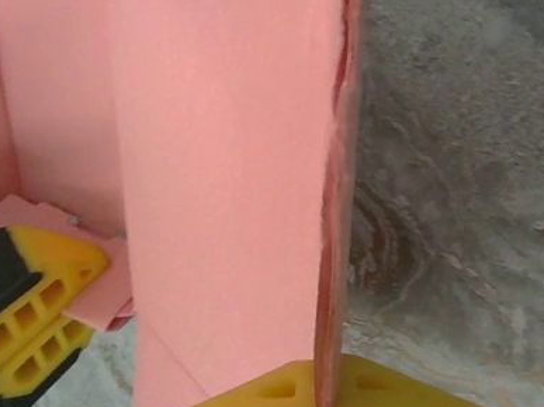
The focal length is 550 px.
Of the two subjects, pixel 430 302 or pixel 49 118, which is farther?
pixel 49 118

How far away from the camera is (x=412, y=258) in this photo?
0.22m

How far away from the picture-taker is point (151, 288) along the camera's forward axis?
0.19 metres

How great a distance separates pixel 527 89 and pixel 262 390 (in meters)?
0.15

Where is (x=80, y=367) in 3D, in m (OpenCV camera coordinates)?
(-0.147, 0.126, 0.444)

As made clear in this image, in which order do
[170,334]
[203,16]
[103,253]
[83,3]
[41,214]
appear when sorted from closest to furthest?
1. [203,16]
2. [170,334]
3. [83,3]
4. [103,253]
5. [41,214]

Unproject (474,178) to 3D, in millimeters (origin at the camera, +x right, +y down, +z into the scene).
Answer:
(76, -9, 200)

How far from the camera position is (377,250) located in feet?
0.77

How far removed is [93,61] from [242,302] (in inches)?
5.00

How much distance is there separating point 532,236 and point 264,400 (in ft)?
0.46

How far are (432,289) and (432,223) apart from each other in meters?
0.03

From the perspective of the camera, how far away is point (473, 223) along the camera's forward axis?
0.658 feet

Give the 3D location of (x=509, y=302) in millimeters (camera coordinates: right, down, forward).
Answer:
(84, 35, 189)

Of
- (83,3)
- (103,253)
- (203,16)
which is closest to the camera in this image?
(203,16)

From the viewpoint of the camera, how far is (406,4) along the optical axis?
227 mm

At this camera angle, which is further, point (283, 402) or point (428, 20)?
point (428, 20)

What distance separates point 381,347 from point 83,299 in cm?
12.4

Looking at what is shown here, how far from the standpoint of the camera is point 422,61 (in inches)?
8.65

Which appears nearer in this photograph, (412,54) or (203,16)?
(203,16)

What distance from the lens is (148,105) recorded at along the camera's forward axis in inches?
6.25

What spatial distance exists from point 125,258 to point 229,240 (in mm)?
111

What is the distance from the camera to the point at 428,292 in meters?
0.21

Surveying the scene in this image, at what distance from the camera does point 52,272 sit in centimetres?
22.0
